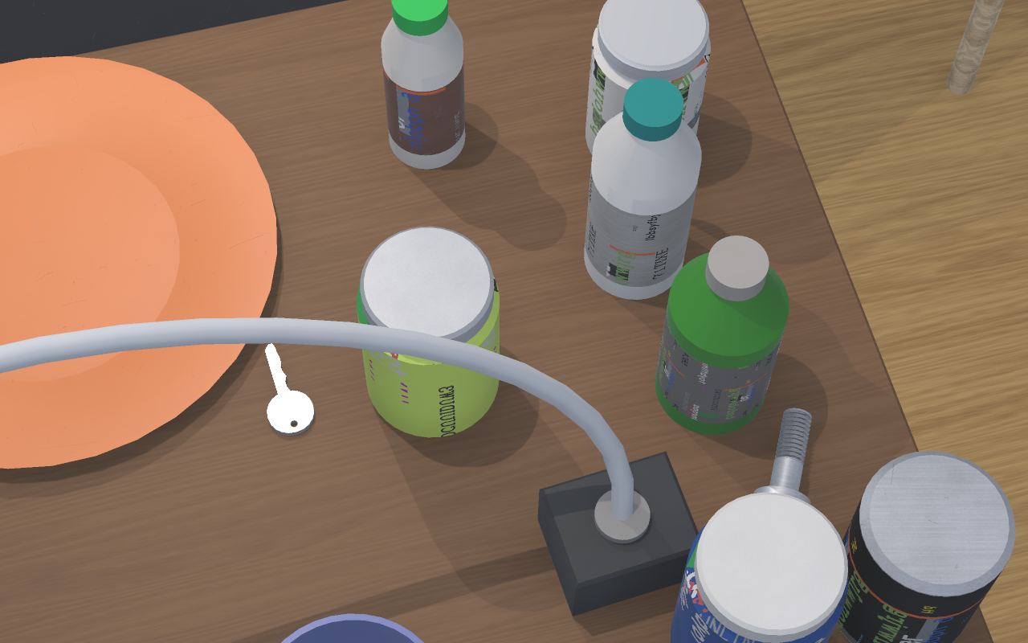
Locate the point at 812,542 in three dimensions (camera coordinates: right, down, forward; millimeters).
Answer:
(139, 103, 888)

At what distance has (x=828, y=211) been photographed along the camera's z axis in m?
2.073

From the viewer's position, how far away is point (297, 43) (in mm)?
1164

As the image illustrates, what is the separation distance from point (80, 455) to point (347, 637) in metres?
0.211

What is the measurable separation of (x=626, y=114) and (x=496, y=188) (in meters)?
0.174

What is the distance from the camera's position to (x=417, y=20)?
1009 millimetres

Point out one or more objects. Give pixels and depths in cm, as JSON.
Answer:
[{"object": "jar", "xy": [434, 302], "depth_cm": 95.1}, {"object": "bottle", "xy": [642, 193], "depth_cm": 98.5}]

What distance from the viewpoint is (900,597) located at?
2.969 feet

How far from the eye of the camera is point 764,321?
95.6cm

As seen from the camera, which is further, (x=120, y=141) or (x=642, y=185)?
(x=120, y=141)

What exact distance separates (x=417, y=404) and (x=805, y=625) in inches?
9.60

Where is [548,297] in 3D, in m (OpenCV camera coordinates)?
(0.019, -0.013, 1.083)

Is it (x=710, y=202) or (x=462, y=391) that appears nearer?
(x=462, y=391)

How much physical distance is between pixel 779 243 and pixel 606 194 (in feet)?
0.480

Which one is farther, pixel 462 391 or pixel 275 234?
pixel 275 234

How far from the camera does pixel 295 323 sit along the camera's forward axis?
825 millimetres

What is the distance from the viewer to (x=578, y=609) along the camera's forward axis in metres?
0.986

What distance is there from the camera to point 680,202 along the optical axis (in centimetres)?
100.2
